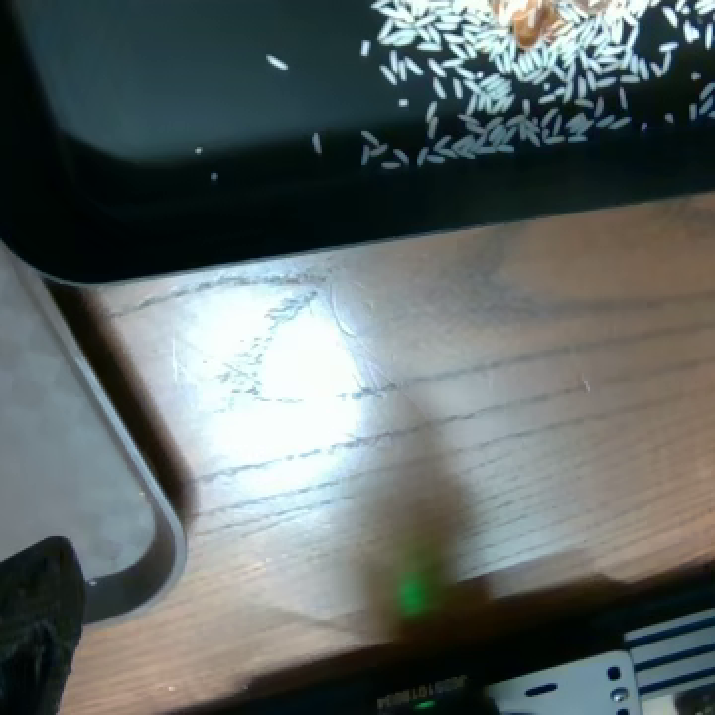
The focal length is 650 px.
To grasp the black tray located at (155, 179), the jaws have to slide left.
For the jaws to point directly at the black tray located at (155, 179), the camera frame direction is up.
Only counting the approach direction, the black tray located at (155, 179) is forward of the fingertip plane by 136 mm.
